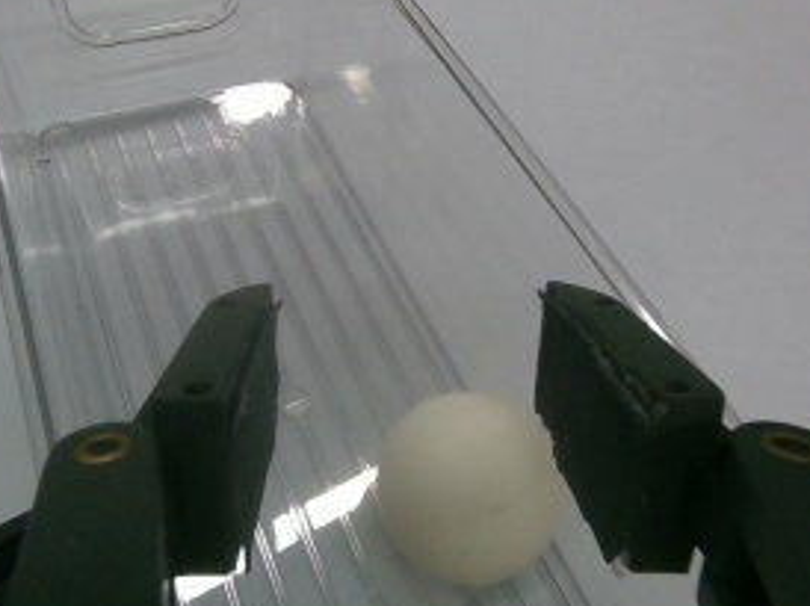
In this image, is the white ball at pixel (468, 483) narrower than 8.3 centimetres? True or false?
True

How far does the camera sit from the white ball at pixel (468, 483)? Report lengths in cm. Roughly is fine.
11

